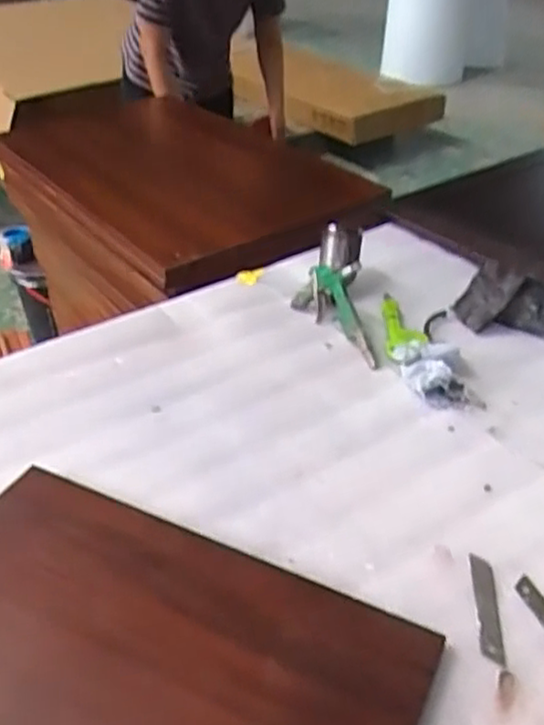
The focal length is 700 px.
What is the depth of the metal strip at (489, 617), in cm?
56.8
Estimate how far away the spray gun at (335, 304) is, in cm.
88.7
